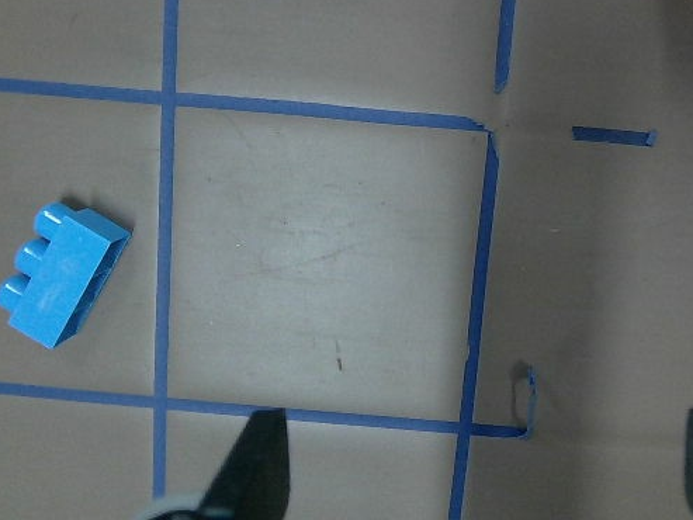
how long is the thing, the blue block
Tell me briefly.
Best guess, 10.4 centimeters.
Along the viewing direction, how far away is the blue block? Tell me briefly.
Roughly 46.8 centimeters.
